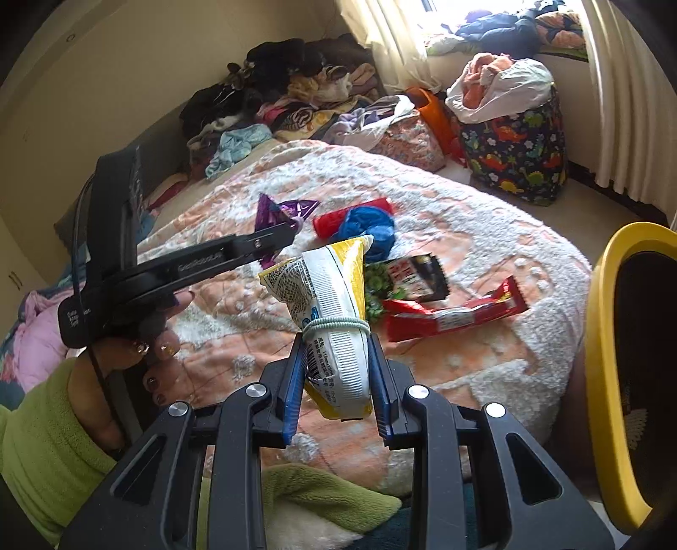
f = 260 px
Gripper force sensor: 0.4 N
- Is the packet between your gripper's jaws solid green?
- No, it is mostly white and yellow.
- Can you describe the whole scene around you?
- I'm in a cluttered room with piles of clothes and stuffed bags near a curtained window. In front of me is a surface covered with a fluffy peach and white cloth, with several colourful wrappers lying on it. My gripper holds a crumpled packet, and a person's hand holds another black gripper device on the left.
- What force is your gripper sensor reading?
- My gripper force sensor reads 0.4 N.
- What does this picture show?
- It shows a black gripper holding a white and yellow packet above a patterned cloth scattered with wrappers, in a messy room.
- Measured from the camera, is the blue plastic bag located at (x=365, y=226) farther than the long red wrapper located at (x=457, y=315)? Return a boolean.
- True
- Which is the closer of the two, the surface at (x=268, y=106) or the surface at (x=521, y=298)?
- The surface at (x=521, y=298)
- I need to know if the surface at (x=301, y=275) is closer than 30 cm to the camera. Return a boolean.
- True
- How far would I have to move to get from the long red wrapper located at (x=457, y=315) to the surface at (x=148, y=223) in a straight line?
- 143.6 cm
